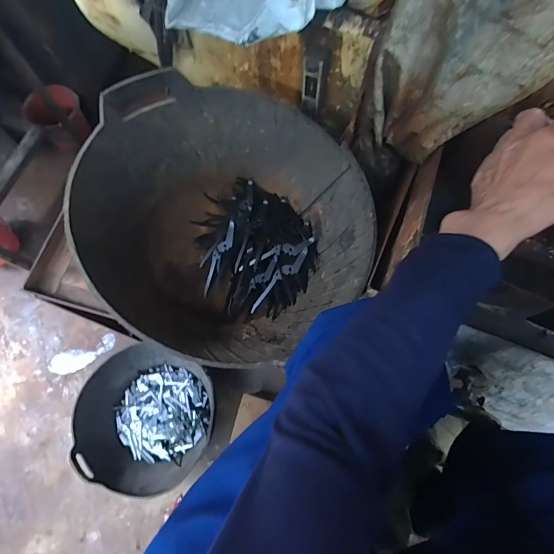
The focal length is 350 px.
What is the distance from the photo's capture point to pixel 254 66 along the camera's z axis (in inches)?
23.02

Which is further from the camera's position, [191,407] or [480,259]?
[191,407]

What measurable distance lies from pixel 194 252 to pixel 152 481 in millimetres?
768

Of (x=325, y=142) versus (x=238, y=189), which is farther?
(x=238, y=189)

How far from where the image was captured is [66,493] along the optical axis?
1.156m

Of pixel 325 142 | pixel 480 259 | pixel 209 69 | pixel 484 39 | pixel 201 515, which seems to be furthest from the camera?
pixel 209 69

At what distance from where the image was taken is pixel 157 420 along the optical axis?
115.0 centimetres

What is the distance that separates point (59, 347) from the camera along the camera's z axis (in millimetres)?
1312

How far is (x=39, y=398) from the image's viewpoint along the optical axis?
125.3cm

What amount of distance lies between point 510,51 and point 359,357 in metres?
0.365

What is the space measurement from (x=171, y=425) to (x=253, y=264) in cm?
77.2

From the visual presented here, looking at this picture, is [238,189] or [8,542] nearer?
[238,189]

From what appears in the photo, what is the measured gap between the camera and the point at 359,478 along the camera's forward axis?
8.23 inches

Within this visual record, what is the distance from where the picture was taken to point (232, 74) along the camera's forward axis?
0.620m

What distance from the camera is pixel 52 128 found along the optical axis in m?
1.459

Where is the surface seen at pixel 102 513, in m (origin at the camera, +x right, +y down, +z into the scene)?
(-0.570, 0.772, 1.144)

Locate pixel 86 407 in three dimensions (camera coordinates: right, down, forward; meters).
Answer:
(-0.574, 0.393, 1.054)

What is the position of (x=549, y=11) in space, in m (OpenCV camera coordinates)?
(0.270, -0.262, 0.346)

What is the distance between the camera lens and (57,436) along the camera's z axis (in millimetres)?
1202

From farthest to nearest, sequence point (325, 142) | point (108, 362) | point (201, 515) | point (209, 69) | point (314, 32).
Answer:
point (108, 362) → point (209, 69) → point (325, 142) → point (314, 32) → point (201, 515)

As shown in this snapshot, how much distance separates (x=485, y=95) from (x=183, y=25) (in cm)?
40.2

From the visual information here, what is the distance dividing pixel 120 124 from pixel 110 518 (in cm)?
123.7

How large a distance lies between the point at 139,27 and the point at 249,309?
53.8 centimetres
